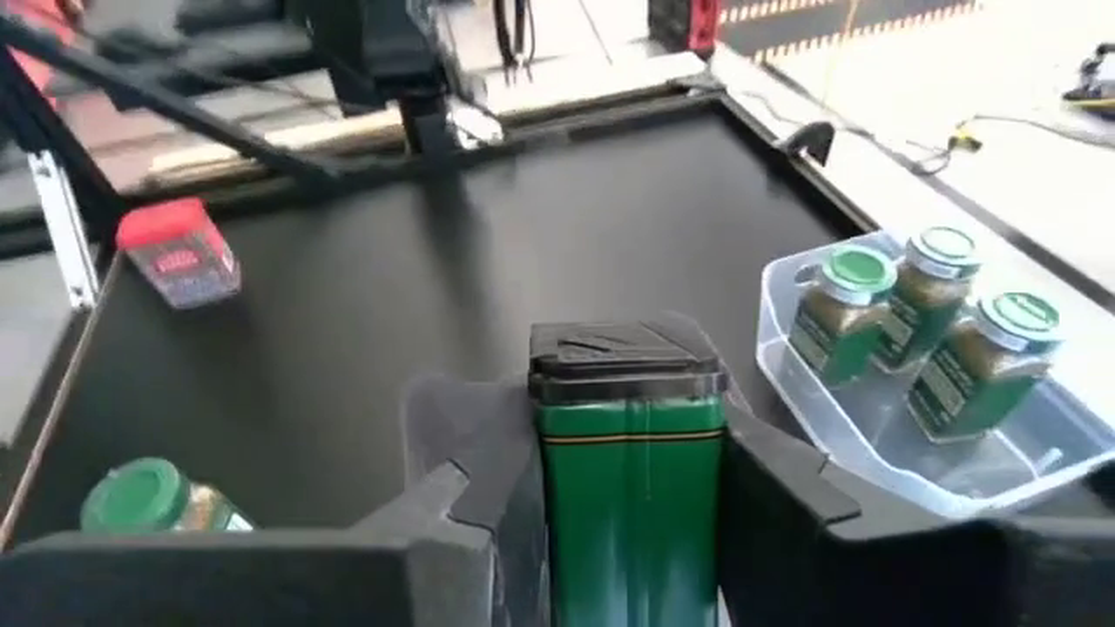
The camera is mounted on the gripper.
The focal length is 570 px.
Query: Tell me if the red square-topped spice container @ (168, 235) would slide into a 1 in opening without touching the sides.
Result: no
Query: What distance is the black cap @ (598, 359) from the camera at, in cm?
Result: 8.8 cm from the camera.
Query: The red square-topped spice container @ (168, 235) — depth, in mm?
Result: It's about 499 mm away.
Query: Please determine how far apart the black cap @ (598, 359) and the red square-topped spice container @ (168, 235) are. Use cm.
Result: Looks like 55.0 cm.
